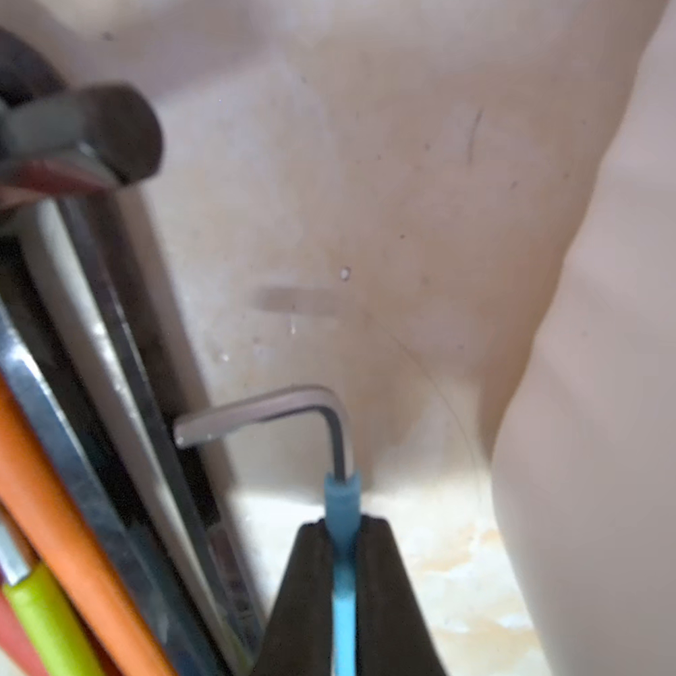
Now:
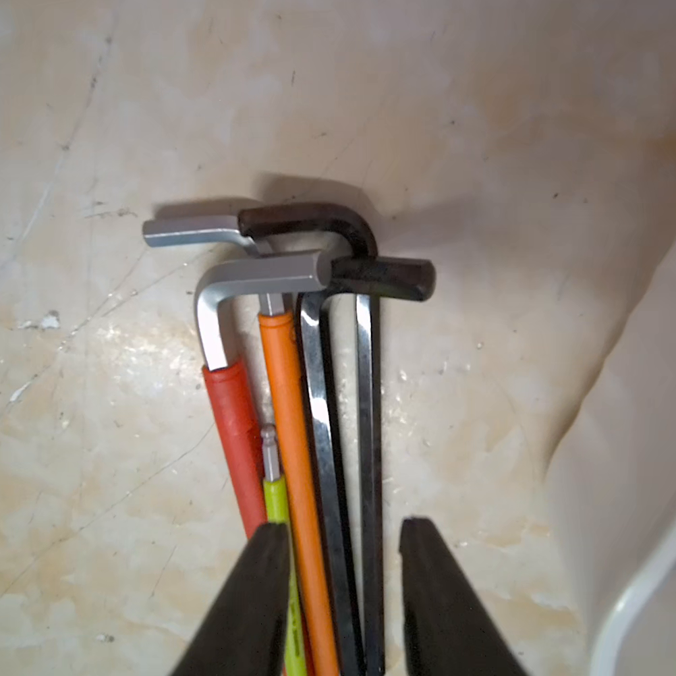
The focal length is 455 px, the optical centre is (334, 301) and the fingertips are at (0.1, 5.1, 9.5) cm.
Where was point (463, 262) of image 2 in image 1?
[277, 113]
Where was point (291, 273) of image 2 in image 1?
out of view
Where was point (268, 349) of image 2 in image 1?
out of view
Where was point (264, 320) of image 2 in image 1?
out of view
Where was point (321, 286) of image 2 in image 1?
out of view
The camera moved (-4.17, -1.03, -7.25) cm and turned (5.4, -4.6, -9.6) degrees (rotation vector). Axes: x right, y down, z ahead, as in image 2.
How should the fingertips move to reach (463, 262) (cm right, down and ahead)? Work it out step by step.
Match in image 1: (277, 113)
Lens distortion: small
Corrected for the turn = (277, 113) rotated by (-5.4, 4.6, 9.6) degrees = (342, 158)
Disparity in x = 342 - 463 = -121 px
Pixels from centre = 342 - 334 = 8 px
Depth = (focal length · move right - pixels from centre · move ahead) / disparity = (455 · (-4.17) - 8 · (-7.25)) / (-121) = (-1897.35 - (-58)) / (-121) = -1839.35 / (-121) = 15.2 cm
Right of the camera = (x - centre x) · depth / focal length = (463 - 334) · 15.2 / 455 = 4.3 cm
Down from the camera = (y - centre y) · depth / focal length = (262 - 301) · 15.2 / 455 = -1.3 cm
Offset = (right, down, depth) - fingertips = (4.3, -1.3, 15.2) - (0.1, 5.1, 9.5) = (4.2, -6.4, 5.7) cm
Between the fingers? no
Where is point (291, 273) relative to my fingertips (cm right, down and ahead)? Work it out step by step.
Match in image 1: out of view, so can't triangulate
Depth ≈ 12.7 cm
Right of the camera = (x - centre x) · depth / focal length = (291 - 334) · 12.7 / 455 = -1.2 cm
Down from the camera = (y - centre y) · depth / focal length = (273 - 301) · 12.7 / 455 = -0.8 cm
Offset = (right, down, depth) - fingertips = (-1.2, -0.8, 12.7) - (0.1, 5.1, 9.5) = (-1.3, -5.9, 3.2) cm
Between the fingers? no
